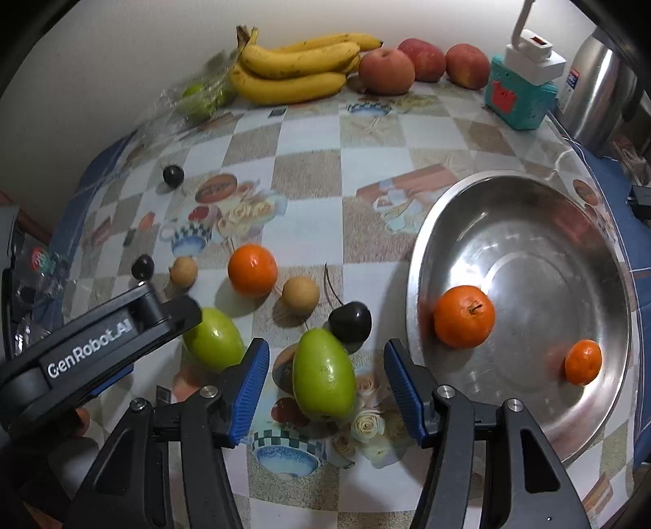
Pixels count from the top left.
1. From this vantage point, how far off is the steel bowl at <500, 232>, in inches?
about 6.6 inches
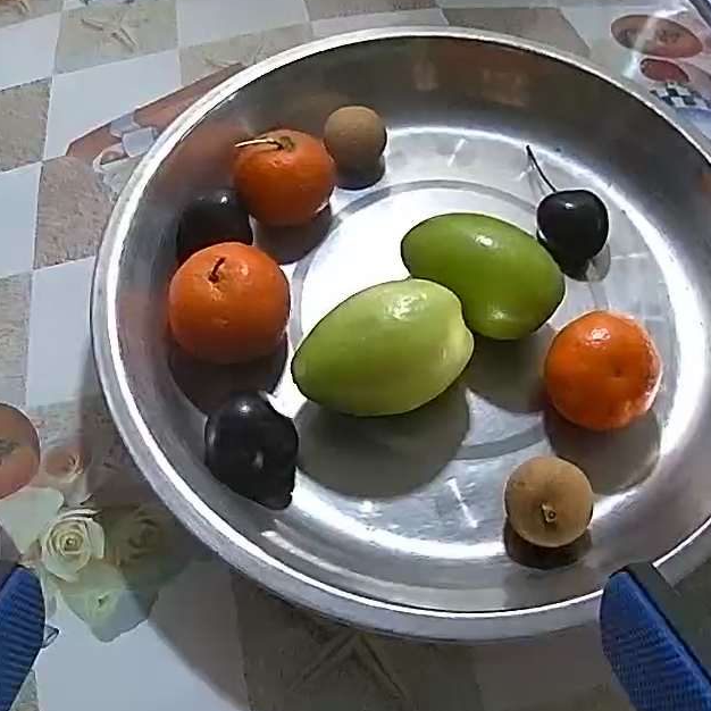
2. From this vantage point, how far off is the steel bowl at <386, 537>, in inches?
about 8.1 inches
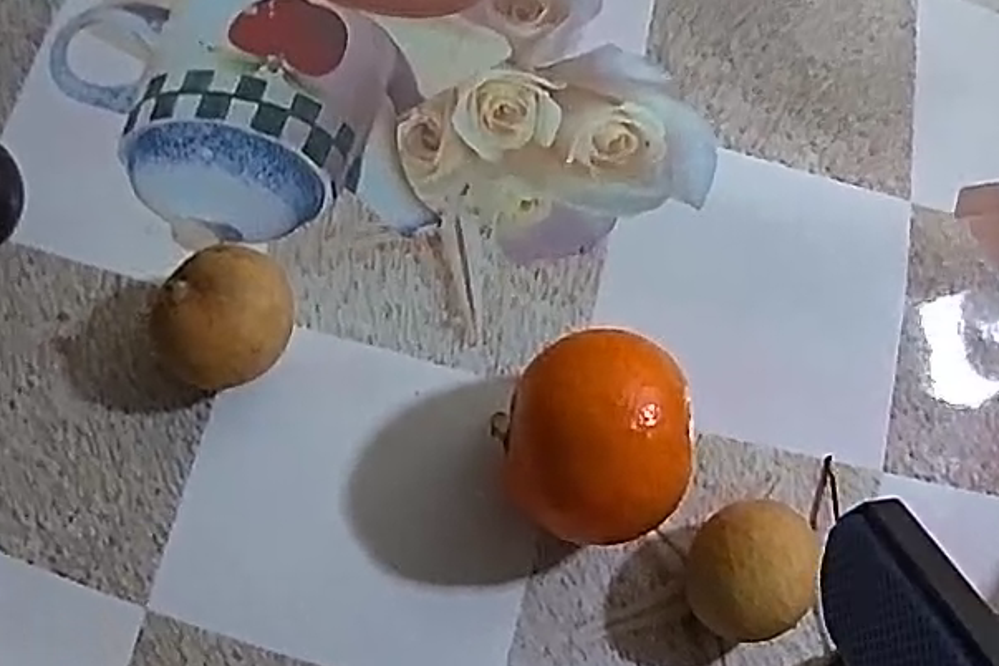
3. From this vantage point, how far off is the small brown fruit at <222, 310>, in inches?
about 6.9 inches
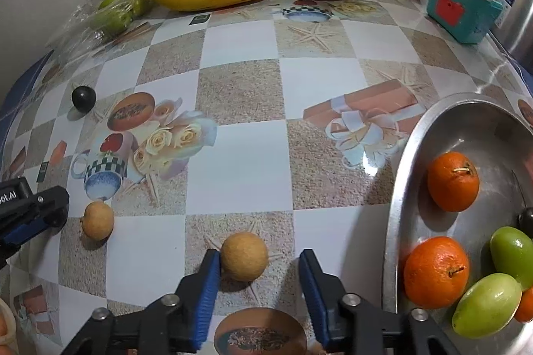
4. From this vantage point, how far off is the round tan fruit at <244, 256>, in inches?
about 4.4 inches
